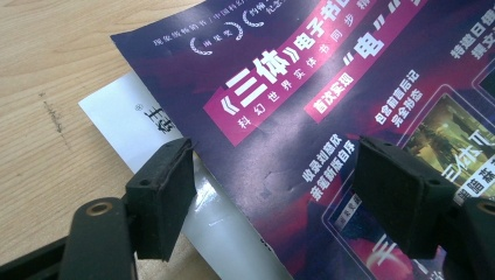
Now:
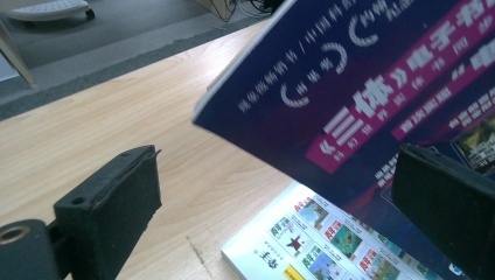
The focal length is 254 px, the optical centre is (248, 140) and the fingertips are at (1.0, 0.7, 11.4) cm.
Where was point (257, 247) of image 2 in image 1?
[142, 102]
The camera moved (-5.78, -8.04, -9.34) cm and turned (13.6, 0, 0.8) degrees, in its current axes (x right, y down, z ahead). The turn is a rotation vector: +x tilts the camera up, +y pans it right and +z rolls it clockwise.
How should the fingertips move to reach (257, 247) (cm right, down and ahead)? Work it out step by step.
Same point in image 1: (142, 102)
Lens distortion: small
Without the rotation = (142, 102) rotated by (-13.6, 0, -0.8) degrees = (143, 164)
Disparity in x = 143 - 257 = -114 px
Pixels from centre = 143 - 248 = -105 px
Depth = (focal length × move right - pixels from centre × move ahead) / disparity = (254 × (-5.78) - (-105) × (-9.34)) / (-114) = (-1468.12 - 980.7) / (-114) = -2448.82 / (-114) = 21.5 cm
Right of the camera = (x - centre x) × depth / focal length = (257 - 248) × 21.5 / 254 = 0.8 cm
Down from the camera = (y - centre y) × depth / focal length = (247 - 140) × 21.5 / 254 = 9.1 cm
From the fingertips = (right, down, depth) - fingertips = (0.8, 9.1, 21.5) - (1.0, 0.7, 11.4) = (-0.2, 8.4, 10.1) cm
Between the fingers? no
